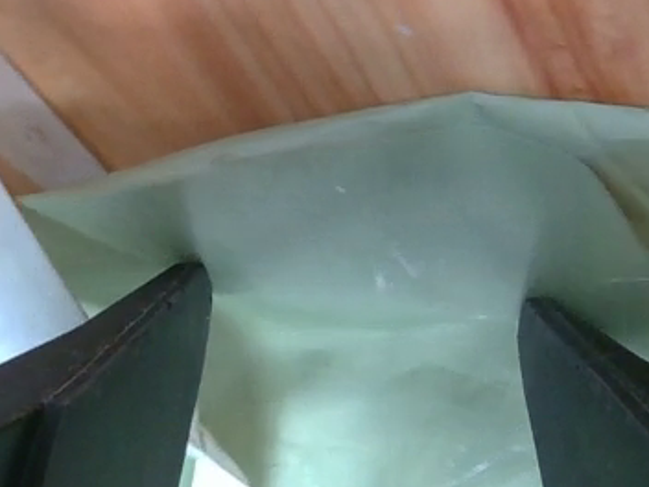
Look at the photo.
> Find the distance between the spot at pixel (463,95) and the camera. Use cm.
The depth is 12.4 centimetres.
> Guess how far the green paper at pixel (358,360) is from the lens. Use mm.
Roughly 164 millimetres from the viewpoint.
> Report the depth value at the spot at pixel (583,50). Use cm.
Roughly 11.0 centimetres.
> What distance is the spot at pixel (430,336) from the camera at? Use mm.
Maybe 153 millimetres.
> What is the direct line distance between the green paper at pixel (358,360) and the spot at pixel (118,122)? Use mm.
roughly 71 millimetres
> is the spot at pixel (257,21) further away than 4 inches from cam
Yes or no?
Yes
